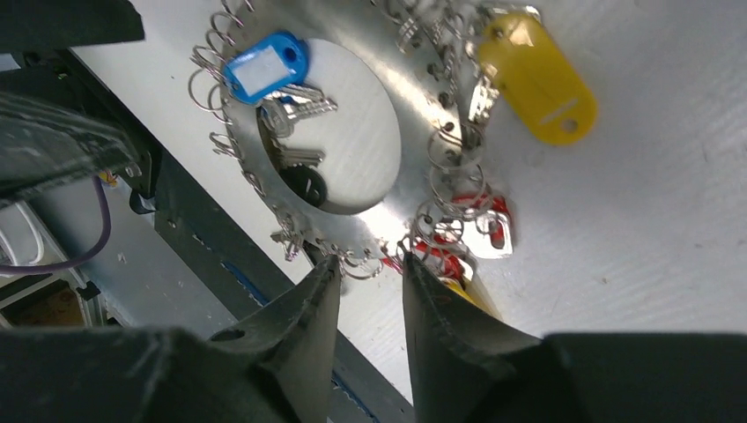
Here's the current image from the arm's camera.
What horizontal direction, left or right, takes the yellow tag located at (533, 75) to the blue-tagged key in this picture?
Options: right | left
left
Would the blue-tagged key be narrow enough for fingers opened to 0.034 meters?
Options: No | Yes
Yes
